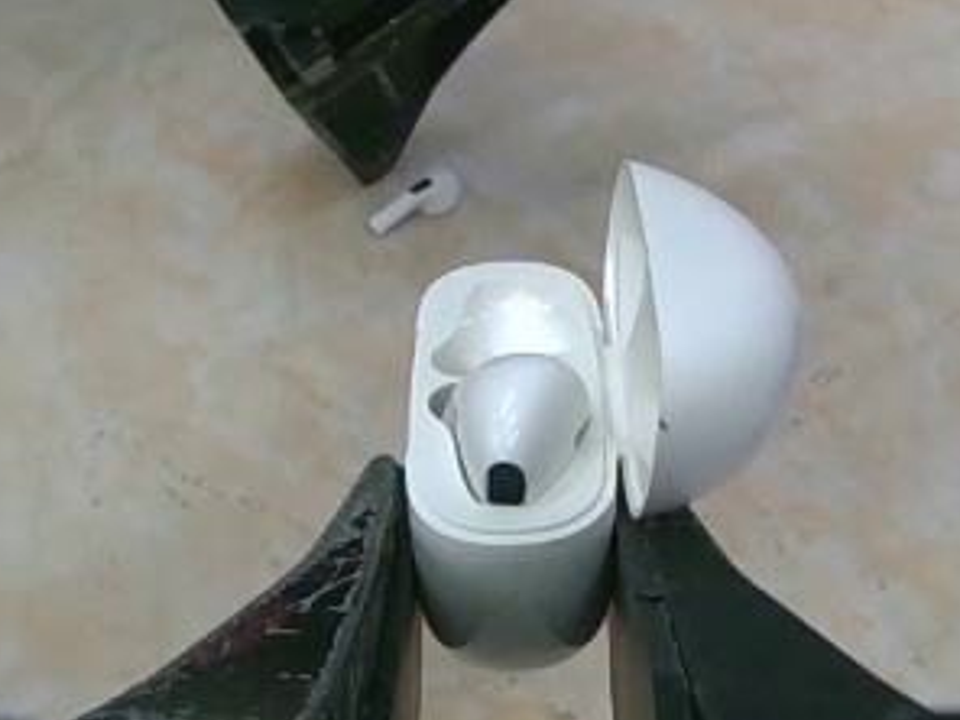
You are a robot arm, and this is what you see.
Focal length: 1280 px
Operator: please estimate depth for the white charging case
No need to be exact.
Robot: around 12 centimetres
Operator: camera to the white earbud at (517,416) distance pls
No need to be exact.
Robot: around 12 centimetres
